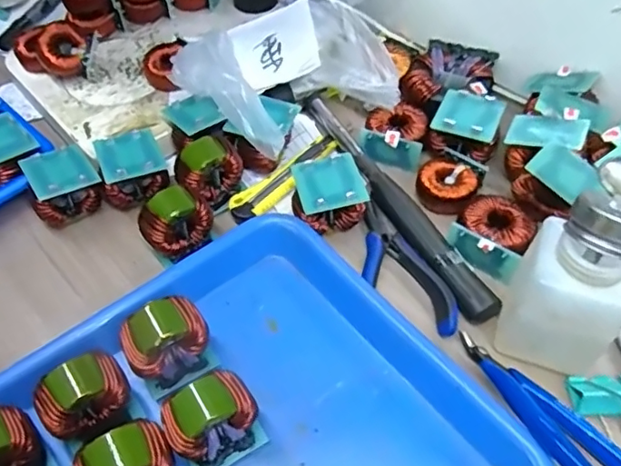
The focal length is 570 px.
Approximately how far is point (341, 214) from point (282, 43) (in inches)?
6.83

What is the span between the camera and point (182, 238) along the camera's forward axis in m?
0.397

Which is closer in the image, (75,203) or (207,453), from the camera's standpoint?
(207,453)

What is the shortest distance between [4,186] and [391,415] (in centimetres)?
32.5

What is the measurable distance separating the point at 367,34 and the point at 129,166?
8.66 inches

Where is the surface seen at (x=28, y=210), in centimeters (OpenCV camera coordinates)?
(-22.4, -1.7, 43.8)

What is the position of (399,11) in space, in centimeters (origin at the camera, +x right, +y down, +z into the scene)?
(8.2, -20.7, 55.1)

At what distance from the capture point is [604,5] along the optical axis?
16.62 inches

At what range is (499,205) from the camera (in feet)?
1.354

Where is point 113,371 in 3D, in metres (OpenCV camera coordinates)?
(-0.112, 0.078, 0.310)

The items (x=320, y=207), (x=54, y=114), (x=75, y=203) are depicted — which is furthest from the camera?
(x=54, y=114)

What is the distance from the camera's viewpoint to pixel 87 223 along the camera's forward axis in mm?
437

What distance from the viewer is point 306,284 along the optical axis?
0.388 m

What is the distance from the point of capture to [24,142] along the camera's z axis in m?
0.427

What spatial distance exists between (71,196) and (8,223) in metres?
0.062

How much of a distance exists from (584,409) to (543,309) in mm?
70

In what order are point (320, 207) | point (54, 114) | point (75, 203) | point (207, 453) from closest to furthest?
point (207, 453) < point (320, 207) < point (75, 203) < point (54, 114)

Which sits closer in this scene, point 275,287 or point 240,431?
point 240,431

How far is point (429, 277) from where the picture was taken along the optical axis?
38.9 centimetres

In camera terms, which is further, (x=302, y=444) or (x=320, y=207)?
(x=320, y=207)

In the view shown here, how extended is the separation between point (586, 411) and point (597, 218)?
11.7 centimetres

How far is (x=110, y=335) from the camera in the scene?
35.0 cm

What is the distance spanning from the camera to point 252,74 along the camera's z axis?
1.600 ft
